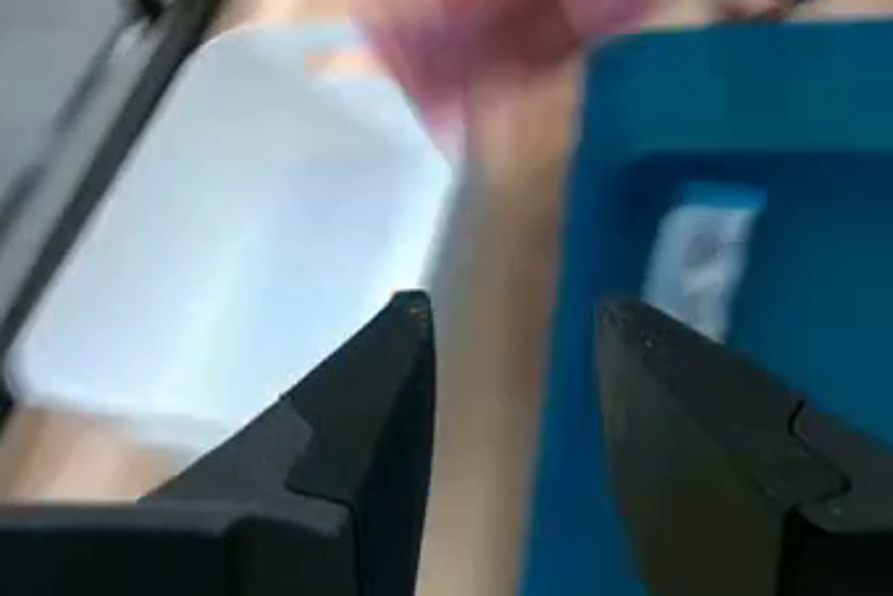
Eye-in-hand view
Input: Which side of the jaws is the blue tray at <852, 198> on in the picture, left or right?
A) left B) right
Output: B
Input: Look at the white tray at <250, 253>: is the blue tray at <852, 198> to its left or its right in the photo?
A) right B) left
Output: A
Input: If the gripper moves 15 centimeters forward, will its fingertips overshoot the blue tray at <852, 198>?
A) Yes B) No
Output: B
